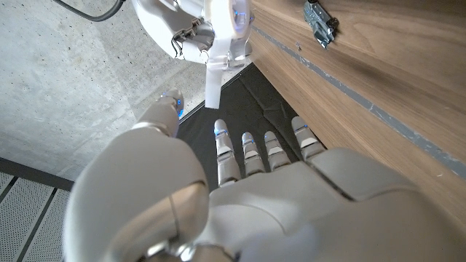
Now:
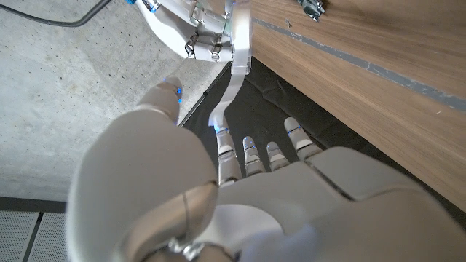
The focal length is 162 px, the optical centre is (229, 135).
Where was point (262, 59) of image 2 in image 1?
[270, 78]
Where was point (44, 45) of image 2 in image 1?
[60, 13]
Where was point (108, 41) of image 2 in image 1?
[123, 24]
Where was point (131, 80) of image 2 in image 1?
[138, 67]
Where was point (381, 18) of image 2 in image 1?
[392, 58]
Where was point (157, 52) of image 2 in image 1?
hidden
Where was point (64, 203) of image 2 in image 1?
[42, 173]
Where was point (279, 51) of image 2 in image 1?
[286, 73]
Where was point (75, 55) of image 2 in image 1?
[88, 30]
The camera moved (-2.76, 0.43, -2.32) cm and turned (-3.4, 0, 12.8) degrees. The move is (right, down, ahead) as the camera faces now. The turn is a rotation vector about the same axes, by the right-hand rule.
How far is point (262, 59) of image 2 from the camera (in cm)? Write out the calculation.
Same point in image 1: (270, 78)
Lens distortion: small, but non-square pixels can throw off triangulation
Depth ≈ 73.1 cm
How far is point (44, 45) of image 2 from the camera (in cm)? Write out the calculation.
Same point in image 1: (60, 13)
Lens distortion: small, but non-square pixels can throw off triangulation
Depth ≈ 69.4 cm
